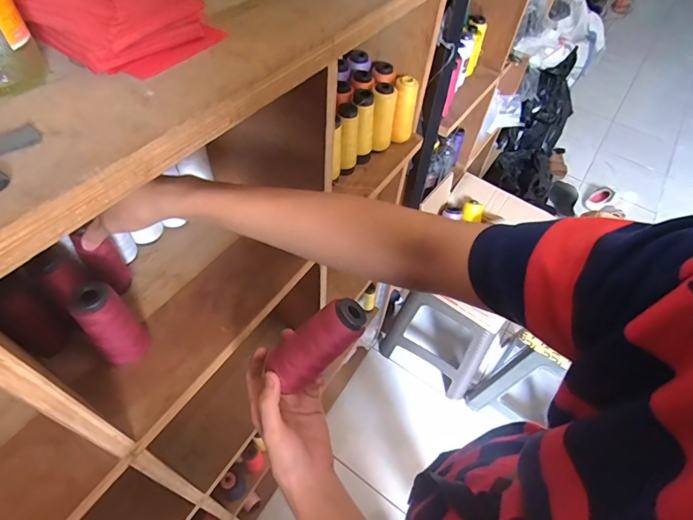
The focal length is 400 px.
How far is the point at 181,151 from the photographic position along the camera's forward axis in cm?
27.1

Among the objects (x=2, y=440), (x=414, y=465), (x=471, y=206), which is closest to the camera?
(x=2, y=440)

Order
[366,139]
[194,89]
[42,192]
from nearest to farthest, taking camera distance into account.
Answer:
[42,192] < [194,89] < [366,139]

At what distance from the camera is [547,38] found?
3.781 feet

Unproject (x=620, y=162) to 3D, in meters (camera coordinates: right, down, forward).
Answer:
(1.621, -0.578, 2.381)

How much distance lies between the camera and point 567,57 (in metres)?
1.68

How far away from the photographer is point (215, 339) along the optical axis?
480mm

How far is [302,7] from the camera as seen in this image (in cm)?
38.3

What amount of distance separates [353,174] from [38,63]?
456mm

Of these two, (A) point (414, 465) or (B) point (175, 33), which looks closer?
(B) point (175, 33)

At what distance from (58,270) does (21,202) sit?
243mm

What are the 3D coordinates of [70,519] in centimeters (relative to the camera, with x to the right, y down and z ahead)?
(-25.4, 23.9, 37.0)

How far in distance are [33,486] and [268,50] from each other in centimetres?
44.2

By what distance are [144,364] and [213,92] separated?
0.32m

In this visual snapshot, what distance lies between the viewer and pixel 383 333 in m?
1.56

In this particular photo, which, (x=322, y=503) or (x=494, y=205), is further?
(x=494, y=205)

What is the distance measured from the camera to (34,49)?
0.27 metres

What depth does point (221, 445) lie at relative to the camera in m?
0.72

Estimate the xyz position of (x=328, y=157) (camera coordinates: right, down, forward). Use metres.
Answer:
(-0.020, -0.117, 0.458)

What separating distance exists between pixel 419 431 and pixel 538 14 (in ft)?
4.34

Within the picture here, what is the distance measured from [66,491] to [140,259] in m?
0.27

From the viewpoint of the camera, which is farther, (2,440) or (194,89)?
(2,440)

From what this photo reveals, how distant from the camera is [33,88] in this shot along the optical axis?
271 mm
